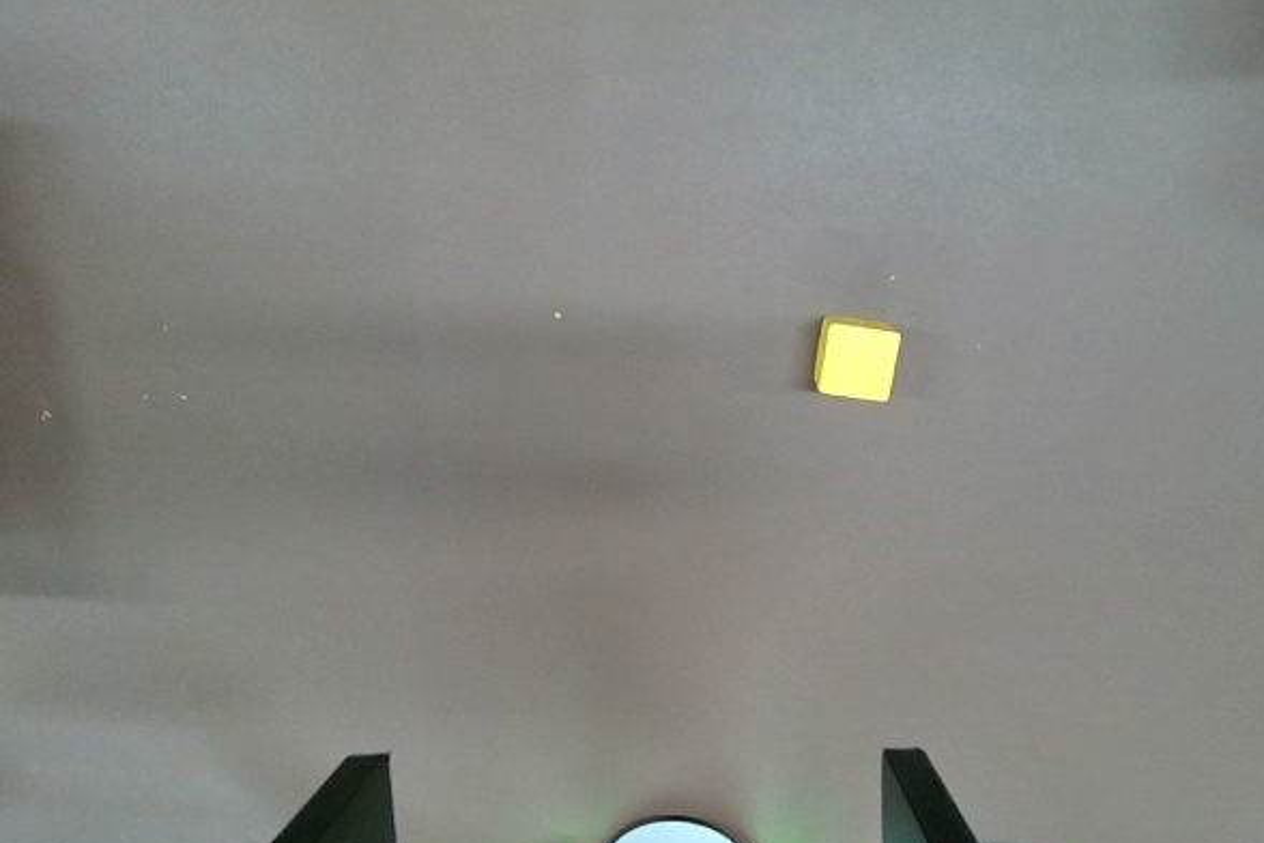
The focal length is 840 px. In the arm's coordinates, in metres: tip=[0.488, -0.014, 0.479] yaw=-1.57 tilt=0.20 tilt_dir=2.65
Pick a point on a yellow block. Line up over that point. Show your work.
Yellow block: at (856, 351)
Spot straight below the gripper: (730, 361)
Gap right in the picture ≈ 0.087 m
Gap up in the picture ≈ 0.014 m
Picture right, in the arm's axes = (cos(yaw), sin(yaw)) = (cos(-1.57), sin(-1.57)) = (0.001, -1.000)
Picture up, in the arm's axes = (-sin(yaw), cos(yaw)) = (1.000, 0.001)
Move = gap right × picture right + gap up × picture up = 0.087 × (0.001, -1.000) + 0.014 × (1.000, 0.001) = (0.014, -0.087) m
New position = tip + move = (0.488, -0.014) + (0.014, -0.087) = (0.502, -0.101) m
Distance to move = √(0.014² + (-0.087)²) = 0.088 m
Lined up to begin with (within 0.02 m)? 0.088 ≥ 0.02, so no
